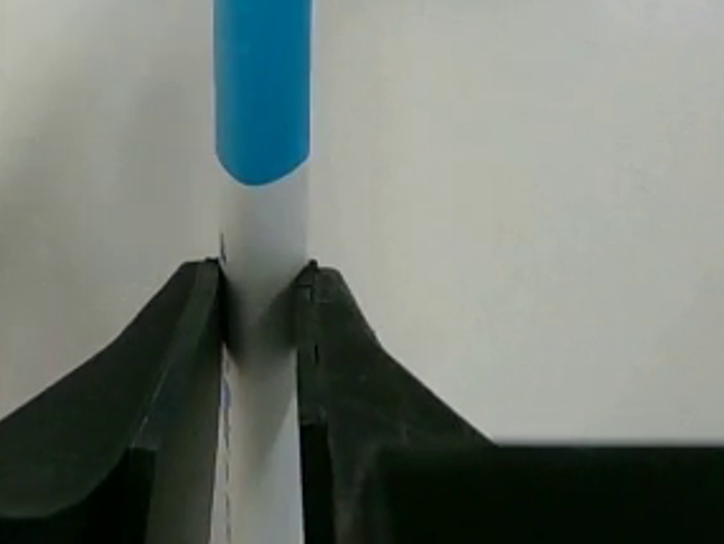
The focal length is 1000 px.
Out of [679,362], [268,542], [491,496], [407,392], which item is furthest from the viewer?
[679,362]

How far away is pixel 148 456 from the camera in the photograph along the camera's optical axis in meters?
0.079

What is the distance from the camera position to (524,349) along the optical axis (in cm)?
27.2

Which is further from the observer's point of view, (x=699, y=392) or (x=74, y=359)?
(x=699, y=392)

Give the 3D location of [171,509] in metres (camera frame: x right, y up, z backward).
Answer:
(-0.017, -0.021, -0.090)

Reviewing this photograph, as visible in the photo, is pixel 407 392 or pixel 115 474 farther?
pixel 407 392

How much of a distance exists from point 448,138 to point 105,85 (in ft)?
0.275

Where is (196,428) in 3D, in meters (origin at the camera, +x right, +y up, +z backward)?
(-0.018, -0.017, -0.110)

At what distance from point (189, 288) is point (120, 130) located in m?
0.114

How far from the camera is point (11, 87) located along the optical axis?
22.6 cm

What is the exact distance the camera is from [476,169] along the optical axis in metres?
0.249

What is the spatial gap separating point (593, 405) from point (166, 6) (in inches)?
6.18

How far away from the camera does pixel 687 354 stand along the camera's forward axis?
0.916 ft

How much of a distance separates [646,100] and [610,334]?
0.064m

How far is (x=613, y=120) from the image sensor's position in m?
0.248

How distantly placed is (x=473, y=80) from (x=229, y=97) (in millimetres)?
130

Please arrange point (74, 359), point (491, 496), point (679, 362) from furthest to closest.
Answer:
1. point (679, 362)
2. point (74, 359)
3. point (491, 496)

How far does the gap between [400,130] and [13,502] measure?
18.7 centimetres

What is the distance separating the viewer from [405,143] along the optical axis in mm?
244

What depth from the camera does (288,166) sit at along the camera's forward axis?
0.410 ft

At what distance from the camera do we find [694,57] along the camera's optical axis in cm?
24.4

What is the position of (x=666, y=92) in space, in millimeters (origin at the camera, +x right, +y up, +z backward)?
(75, 44, -247)

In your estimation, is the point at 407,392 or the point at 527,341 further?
the point at 527,341
